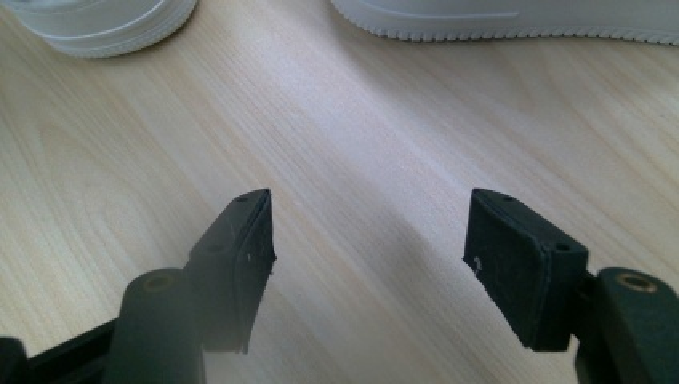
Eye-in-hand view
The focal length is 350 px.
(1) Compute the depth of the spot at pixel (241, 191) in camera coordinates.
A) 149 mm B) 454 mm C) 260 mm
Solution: A) 149 mm
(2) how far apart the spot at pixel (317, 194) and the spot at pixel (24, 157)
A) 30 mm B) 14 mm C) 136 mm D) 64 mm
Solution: C) 136 mm
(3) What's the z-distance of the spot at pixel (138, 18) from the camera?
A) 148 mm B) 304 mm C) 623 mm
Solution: A) 148 mm
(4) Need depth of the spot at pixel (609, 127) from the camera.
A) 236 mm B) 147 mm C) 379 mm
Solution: B) 147 mm
